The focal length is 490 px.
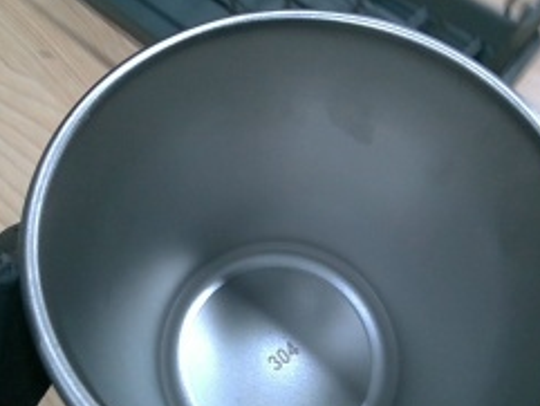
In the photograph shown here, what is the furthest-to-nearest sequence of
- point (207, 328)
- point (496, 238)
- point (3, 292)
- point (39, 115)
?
point (39, 115) > point (207, 328) > point (496, 238) > point (3, 292)

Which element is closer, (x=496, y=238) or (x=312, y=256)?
(x=496, y=238)

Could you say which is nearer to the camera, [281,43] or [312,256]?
[281,43]

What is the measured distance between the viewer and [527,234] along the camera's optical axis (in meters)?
0.083

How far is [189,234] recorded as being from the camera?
10.7cm

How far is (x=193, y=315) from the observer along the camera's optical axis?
11.3 centimetres

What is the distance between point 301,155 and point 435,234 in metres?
0.032

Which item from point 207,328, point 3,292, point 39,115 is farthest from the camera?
point 39,115

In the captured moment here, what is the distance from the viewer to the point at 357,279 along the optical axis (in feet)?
0.380

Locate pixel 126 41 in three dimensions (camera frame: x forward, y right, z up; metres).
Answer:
(0.250, -0.075, 0.084)

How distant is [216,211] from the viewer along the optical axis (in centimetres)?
10.9

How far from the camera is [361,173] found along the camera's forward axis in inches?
4.04

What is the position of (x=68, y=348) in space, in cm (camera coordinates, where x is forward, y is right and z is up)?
(6.5, -2.8, -2.0)

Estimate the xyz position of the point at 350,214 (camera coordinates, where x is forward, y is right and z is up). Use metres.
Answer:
(0.110, 0.018, -0.003)

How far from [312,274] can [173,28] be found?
0.165 metres

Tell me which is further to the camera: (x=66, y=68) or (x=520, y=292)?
(x=66, y=68)

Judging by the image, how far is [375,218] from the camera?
0.106 metres

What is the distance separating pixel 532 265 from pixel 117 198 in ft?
0.239

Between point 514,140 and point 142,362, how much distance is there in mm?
79

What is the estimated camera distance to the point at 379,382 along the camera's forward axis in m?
0.103

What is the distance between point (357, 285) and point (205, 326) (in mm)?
37

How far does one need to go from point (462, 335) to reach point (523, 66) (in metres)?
0.142

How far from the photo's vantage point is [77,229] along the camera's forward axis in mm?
81
